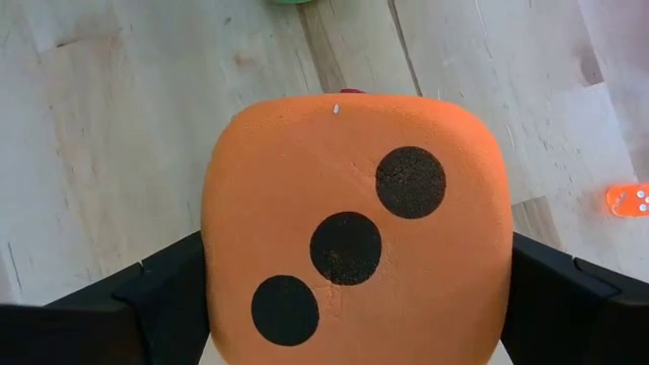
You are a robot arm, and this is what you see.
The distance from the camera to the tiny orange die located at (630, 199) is 146 millimeters.
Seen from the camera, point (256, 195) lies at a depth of 79 millimeters.
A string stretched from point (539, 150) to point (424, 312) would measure 120 millimeters.
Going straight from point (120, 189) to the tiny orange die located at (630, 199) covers 237 millimeters.
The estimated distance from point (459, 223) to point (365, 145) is 29 millimeters.
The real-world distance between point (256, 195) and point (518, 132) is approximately 136 millimeters.
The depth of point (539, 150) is 156 millimeters.
